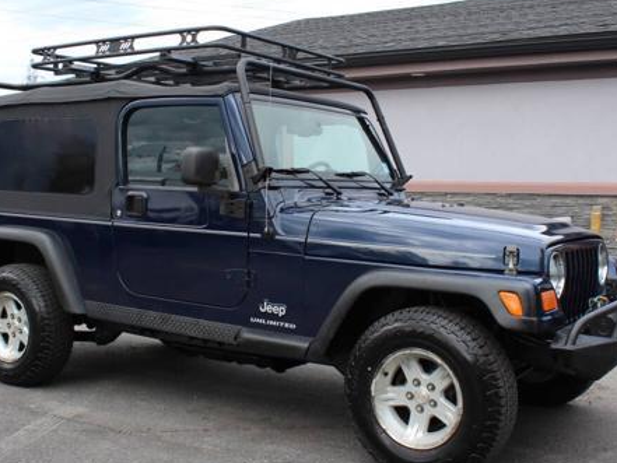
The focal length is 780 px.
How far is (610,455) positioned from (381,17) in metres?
12.5

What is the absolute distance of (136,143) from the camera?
16.4 ft

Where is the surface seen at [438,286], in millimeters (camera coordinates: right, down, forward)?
(635, 266, 3839)

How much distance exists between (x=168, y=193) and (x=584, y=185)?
7.75 m

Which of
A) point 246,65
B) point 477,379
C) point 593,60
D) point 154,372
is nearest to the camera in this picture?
point 477,379

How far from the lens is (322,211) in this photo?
4.33 meters

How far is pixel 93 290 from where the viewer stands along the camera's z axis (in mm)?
5078

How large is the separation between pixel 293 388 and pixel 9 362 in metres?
2.00

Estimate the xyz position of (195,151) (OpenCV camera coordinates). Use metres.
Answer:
(-0.63, -0.44, 4.29)

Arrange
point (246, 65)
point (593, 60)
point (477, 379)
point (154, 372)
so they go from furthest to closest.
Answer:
1. point (593, 60)
2. point (154, 372)
3. point (246, 65)
4. point (477, 379)

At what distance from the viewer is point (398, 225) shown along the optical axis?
405 cm

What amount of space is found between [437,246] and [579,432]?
5.75 feet

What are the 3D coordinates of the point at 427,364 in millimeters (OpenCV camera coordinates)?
(602, 673, 3991)

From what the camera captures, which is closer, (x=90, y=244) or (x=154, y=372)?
(x=90, y=244)

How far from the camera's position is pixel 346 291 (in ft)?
13.4

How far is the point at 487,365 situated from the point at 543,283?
18.5 inches

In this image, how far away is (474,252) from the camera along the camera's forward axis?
3.82 metres

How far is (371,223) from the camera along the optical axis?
162 inches

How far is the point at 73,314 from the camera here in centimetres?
524

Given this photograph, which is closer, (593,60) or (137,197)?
(137,197)

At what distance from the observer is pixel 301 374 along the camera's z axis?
6048mm

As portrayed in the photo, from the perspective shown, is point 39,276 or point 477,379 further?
point 39,276

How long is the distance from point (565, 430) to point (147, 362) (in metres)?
3.22
